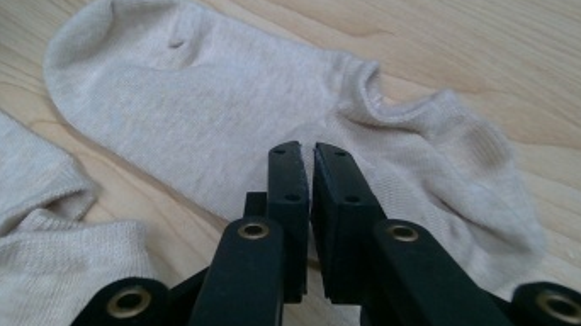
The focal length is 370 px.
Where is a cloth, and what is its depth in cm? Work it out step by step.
Pixel: (177, 85)
Endpoints: (47, 56), (536, 217)
Span in pixels = √((536 - 47)² + (217 - 56)²) = 515 px
True span ≈ 18.0 cm
Distance from the camera = focal length × true span / span in pixels = 370 × 18.0 / 515 = 12.9 cm
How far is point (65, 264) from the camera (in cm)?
9.6
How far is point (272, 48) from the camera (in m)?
0.145
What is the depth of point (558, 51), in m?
0.162
